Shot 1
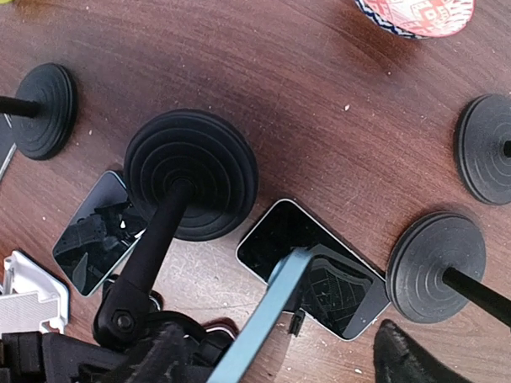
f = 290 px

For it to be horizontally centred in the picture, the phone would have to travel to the left.
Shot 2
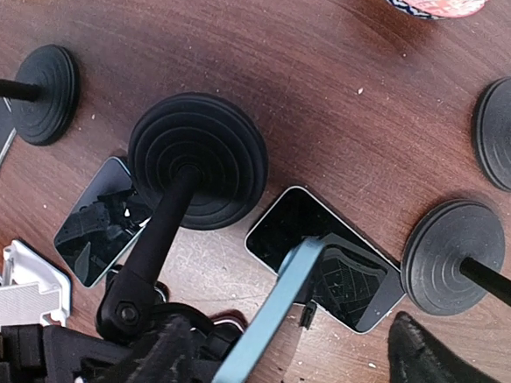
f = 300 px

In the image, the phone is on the right.
